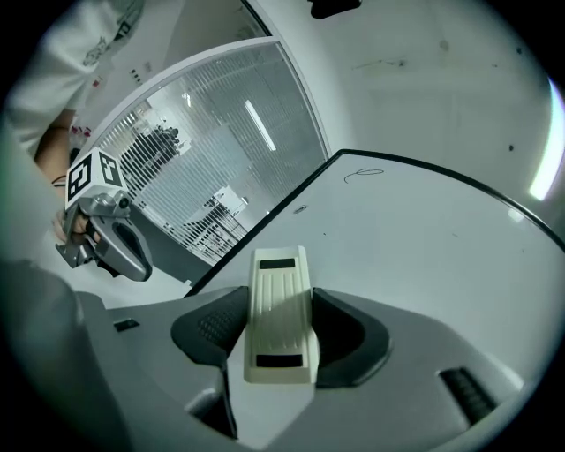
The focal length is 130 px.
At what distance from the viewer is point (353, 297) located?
6.5 cm

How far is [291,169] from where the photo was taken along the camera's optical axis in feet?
3.303

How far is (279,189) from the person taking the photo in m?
1.017

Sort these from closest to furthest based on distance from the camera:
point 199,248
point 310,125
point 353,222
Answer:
point 353,222
point 199,248
point 310,125

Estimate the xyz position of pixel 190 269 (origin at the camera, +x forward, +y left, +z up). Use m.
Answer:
(0.752, 0.606, -0.314)

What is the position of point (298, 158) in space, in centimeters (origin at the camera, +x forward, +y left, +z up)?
(100.4, -13.4, 51.1)

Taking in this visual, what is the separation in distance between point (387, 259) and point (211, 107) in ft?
3.206

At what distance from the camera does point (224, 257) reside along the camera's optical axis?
0.234m

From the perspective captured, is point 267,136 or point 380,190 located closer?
point 380,190

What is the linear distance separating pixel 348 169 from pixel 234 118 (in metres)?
0.787

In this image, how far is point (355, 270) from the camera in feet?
0.431

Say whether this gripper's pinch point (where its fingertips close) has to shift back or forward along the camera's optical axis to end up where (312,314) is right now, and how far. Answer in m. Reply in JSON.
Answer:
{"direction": "back", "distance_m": 0.021}

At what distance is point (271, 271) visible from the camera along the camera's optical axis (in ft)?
0.343

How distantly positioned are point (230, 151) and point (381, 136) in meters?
1.901

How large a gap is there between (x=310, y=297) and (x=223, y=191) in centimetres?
85.0

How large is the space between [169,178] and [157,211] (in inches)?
7.93

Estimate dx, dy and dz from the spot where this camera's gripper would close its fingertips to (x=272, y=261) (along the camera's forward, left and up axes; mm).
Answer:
(3, 1, 20)

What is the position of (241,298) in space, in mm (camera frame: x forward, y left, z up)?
(87, 29, -56)

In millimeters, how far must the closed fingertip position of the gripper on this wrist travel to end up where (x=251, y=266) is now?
25

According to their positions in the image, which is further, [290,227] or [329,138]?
[329,138]

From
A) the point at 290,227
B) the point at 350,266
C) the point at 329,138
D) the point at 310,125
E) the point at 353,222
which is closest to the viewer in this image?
the point at 350,266

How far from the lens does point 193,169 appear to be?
0.661 m

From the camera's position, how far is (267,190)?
3.178 ft

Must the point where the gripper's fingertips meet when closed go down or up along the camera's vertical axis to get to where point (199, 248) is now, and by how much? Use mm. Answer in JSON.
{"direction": "down", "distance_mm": 120}

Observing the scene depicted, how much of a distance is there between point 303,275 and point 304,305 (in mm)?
23

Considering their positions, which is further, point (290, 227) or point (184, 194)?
point (184, 194)

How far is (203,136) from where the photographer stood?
0.618 m
